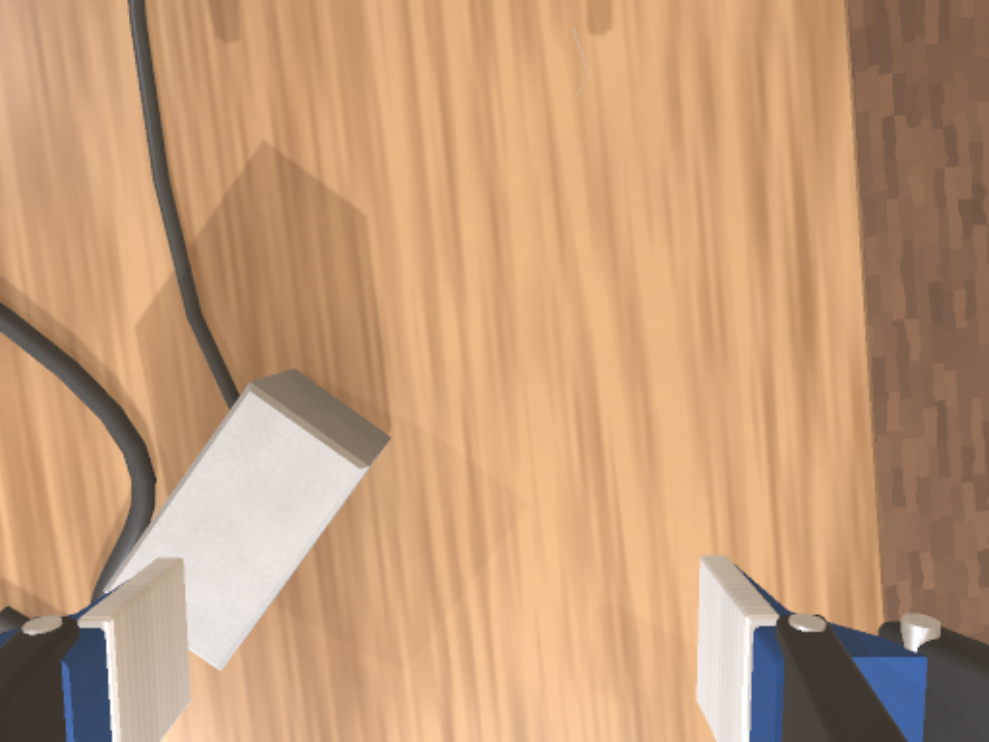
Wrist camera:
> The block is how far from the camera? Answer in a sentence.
The camera is 6.9 in from the block.
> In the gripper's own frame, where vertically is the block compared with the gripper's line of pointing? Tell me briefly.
0.3 in up in the wrist view.
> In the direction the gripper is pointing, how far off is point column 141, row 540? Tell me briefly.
About 1.9 in, forward only.
